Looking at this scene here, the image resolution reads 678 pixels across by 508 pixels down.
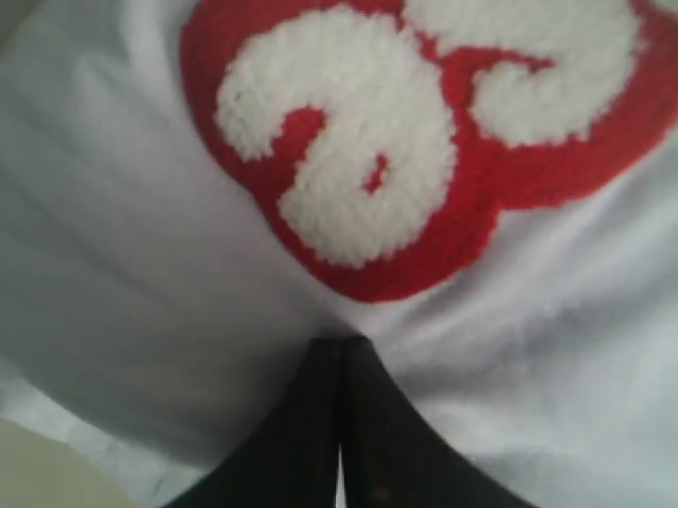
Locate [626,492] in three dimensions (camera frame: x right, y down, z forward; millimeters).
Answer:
(69, 61, 125)

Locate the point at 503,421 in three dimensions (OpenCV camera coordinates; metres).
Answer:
(0.040, 0.044, 0.125)

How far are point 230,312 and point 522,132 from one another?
0.246ft

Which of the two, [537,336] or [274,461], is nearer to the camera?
[274,461]

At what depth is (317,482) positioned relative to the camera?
2.61 inches

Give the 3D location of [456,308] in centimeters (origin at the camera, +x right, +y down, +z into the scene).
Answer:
(2.7, 1.7, 12.0)

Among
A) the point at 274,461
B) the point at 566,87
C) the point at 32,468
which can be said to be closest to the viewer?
the point at 274,461

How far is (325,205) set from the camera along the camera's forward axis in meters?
0.111

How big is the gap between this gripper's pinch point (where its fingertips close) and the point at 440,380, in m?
0.023

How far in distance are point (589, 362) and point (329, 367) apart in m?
0.063

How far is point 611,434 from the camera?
0.124 metres

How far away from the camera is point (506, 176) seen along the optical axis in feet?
0.360

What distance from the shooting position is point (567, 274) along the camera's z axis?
0.118 metres

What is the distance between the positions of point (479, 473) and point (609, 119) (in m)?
0.077

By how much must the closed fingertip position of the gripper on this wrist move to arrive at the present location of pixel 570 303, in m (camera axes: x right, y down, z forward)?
(0.052, -0.018, 0.000)

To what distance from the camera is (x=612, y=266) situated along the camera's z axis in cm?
11.7

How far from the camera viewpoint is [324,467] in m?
0.073

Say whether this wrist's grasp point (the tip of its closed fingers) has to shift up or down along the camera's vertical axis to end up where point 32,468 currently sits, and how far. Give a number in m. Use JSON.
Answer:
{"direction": "down", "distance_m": 0.030}

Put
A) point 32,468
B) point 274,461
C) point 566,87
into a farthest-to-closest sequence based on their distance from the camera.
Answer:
point 32,468 → point 566,87 → point 274,461

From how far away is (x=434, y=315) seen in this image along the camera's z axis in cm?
12.0

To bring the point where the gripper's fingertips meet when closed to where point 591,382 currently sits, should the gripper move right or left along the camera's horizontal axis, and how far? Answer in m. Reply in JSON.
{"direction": "right", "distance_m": 0.057}

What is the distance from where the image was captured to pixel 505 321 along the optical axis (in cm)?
12.2

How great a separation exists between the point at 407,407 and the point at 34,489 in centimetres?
12.1

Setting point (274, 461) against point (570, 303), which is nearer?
point (274, 461)

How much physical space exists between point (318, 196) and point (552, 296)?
0.192 ft

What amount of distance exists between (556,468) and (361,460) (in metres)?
0.078

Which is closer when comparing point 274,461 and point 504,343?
point 274,461
